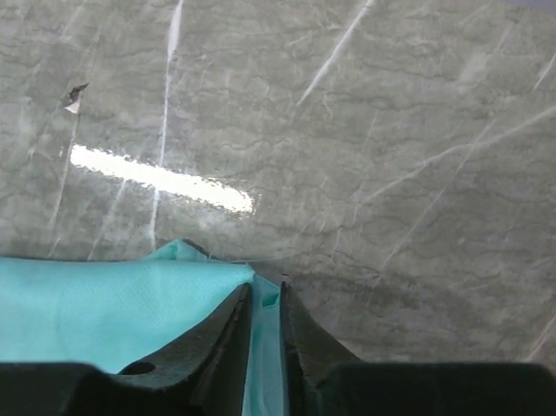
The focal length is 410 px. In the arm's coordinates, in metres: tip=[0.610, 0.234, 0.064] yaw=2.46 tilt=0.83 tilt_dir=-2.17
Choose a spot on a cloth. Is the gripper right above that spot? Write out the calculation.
Cloth: pixel (103, 314)
Spot straight below the gripper: (269, 287)
Offset right in the image ≈ -0.066 m
Offset up in the image ≈ -0.010 m
Image right, in the arm's axes = (cos(yaw), sin(yaw)) = (cos(2.46), sin(2.46)) = (-0.777, 0.630)
Image up, in the arm's axes = (-sin(yaw), cos(yaw)) = (-0.630, -0.777)
Move = offset right × image right + offset up × image up = -0.066 × (-0.777, 0.630) + (-0.010) × (-0.630, -0.777) = (0.058, -0.034) m
New position = tip + move = (0.610, 0.234) + (0.058, -0.034) = (0.668, 0.200) m
Distance to move = √(0.058² + (-0.034)²) = 0.067 m
Lined up (within 0.02 m)? 0.067 ≥ 0.02, so no
